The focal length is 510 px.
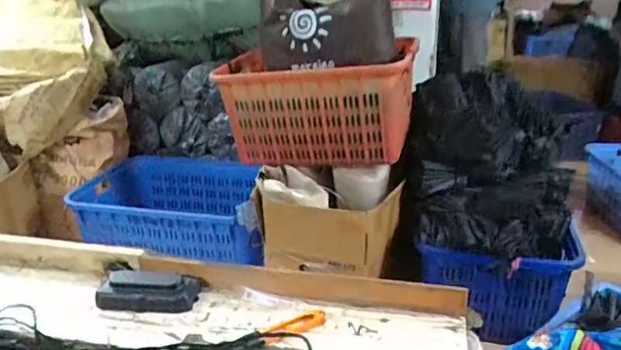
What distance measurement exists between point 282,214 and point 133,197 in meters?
0.76

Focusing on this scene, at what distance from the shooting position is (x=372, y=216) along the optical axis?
1332 millimetres

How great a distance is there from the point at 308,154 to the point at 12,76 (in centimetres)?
105.8

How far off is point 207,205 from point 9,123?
0.70m

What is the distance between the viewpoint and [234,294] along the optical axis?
57.4 cm

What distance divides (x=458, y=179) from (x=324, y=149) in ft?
1.25

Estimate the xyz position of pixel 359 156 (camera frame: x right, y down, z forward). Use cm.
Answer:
(13.8, -5.2, 146.3)

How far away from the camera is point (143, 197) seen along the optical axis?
1.91 m

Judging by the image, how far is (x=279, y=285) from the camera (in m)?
0.57

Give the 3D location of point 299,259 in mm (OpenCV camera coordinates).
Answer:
(-32, 238, 1451)

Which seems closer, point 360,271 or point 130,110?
point 360,271

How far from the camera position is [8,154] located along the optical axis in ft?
5.56

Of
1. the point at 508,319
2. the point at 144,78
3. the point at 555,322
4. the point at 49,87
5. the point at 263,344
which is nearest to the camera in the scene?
the point at 263,344

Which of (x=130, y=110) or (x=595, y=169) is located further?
(x=595, y=169)

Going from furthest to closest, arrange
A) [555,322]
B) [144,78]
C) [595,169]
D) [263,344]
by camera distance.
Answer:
1. [595,169]
2. [144,78]
3. [555,322]
4. [263,344]

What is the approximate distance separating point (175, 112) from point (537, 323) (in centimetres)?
134.3

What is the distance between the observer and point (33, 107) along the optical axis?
1.68 m

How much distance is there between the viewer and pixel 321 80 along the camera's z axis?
1375mm

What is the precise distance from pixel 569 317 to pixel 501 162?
470 millimetres

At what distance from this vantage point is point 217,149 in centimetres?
188.3

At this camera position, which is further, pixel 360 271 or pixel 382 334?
pixel 360 271

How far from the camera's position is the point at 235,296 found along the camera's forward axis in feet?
1.87

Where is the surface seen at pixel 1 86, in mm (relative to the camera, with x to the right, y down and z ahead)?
(-1024, -292, 1703)
